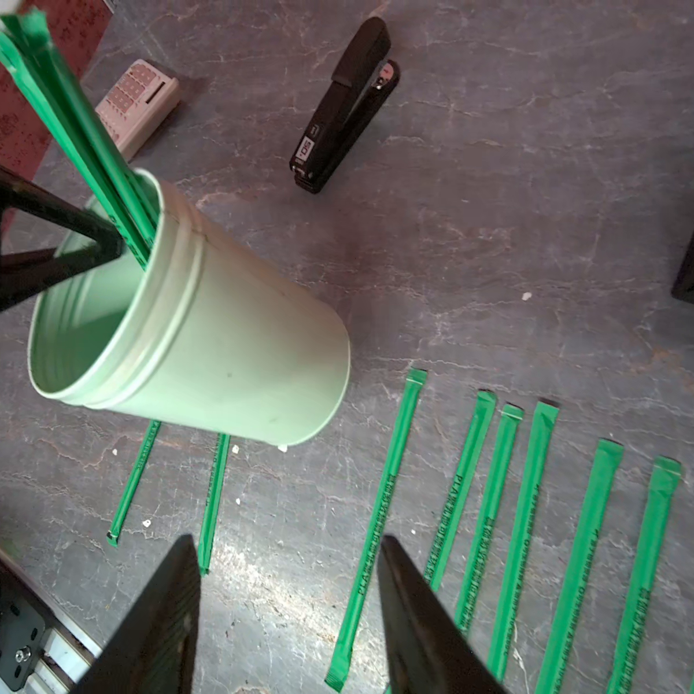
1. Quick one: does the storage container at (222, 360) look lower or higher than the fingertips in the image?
Higher
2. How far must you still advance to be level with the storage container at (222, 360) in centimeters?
Around 9.4 centimetres
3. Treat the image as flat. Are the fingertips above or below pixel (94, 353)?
Below
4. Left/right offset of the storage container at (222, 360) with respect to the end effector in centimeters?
3.2 centimetres left
